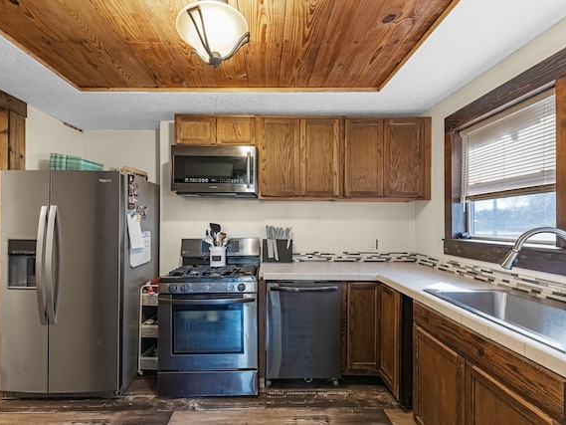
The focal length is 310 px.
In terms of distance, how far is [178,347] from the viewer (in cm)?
229

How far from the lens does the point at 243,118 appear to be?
276 cm

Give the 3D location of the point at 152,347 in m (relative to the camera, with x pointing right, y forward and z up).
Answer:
(-1.13, 2.70, -1.17)

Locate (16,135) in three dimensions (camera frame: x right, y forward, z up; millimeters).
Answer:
(-2142, 2496, 615)

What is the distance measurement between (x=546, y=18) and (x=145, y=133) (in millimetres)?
3239

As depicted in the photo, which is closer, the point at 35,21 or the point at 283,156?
the point at 35,21

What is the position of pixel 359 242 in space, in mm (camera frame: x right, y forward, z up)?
(745, 3057, -290)

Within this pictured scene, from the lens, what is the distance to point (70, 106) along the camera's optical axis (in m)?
2.63

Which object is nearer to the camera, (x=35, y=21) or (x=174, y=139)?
(x=35, y=21)

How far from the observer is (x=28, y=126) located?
8.67 ft

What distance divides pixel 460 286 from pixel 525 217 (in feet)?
1.83

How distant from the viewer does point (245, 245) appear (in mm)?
2937

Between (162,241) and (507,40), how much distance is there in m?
2.97

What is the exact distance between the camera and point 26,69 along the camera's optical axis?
202 cm

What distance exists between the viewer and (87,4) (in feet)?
4.78

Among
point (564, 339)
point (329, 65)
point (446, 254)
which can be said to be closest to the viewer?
point (564, 339)

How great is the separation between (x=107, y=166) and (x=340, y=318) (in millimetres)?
2780

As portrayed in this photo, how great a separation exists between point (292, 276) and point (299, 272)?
7 centimetres

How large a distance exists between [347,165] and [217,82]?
1.28 metres

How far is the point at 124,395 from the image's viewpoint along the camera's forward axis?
7.62 ft

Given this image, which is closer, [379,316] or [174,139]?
[379,316]

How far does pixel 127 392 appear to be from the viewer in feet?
7.76

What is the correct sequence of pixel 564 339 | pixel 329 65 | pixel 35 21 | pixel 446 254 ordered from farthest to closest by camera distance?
pixel 446 254 > pixel 329 65 > pixel 35 21 > pixel 564 339
